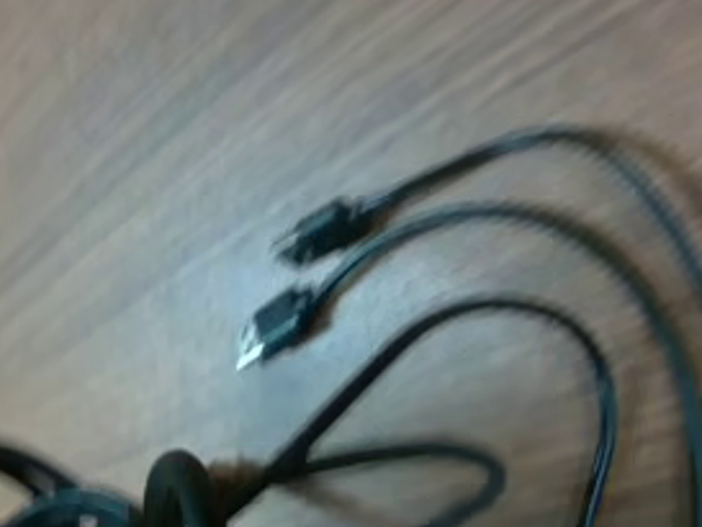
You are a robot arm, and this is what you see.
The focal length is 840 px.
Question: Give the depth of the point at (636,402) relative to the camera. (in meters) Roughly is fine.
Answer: The point at (636,402) appears at a camera distance of 0.20 m.

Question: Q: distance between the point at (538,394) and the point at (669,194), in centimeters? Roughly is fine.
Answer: The estimated distance from the point at (669,194) to the point at (538,394) is 6 cm.

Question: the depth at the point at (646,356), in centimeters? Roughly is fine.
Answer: The depth of the point at (646,356) is 20 cm.

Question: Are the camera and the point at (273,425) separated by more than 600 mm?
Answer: No

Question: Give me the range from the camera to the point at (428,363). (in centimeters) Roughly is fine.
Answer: From the viewpoint of this photo, the point at (428,363) is 23 cm away.

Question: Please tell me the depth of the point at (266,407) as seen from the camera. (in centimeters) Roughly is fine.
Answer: The point at (266,407) is at a depth of 26 cm.

